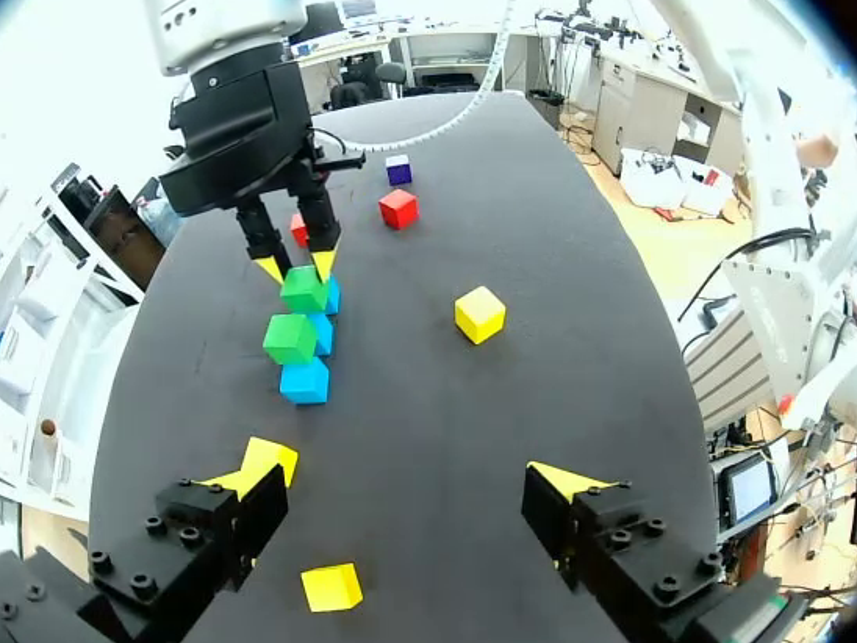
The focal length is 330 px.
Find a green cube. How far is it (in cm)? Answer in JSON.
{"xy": [291, 335], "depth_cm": 23.6}
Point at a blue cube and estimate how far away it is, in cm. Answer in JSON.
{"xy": [302, 382], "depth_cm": 24.8}
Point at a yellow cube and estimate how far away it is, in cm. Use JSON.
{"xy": [330, 585], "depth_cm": 17.2}
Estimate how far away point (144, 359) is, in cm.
33.4
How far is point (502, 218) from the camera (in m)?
0.346
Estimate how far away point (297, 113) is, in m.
0.148
